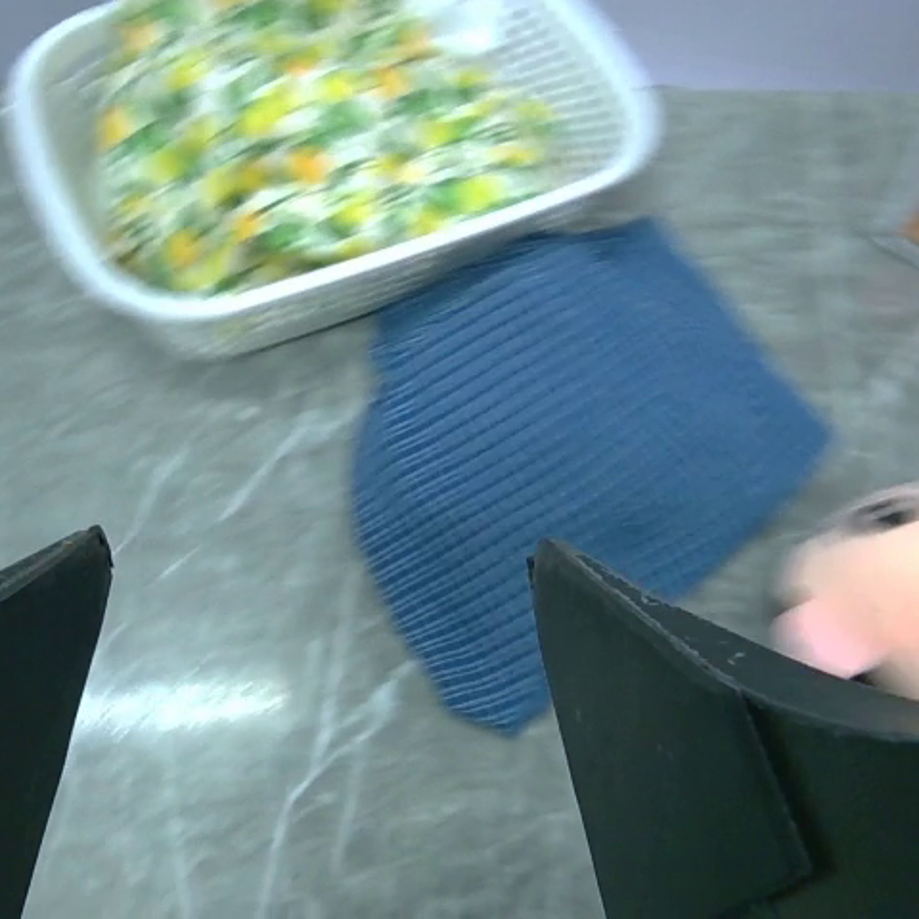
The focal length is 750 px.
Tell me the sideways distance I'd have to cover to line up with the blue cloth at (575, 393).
126mm to the right

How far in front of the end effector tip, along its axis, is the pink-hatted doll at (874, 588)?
approx. 66mm

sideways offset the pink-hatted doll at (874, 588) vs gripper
206mm to the right

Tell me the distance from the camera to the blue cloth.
approx. 409mm

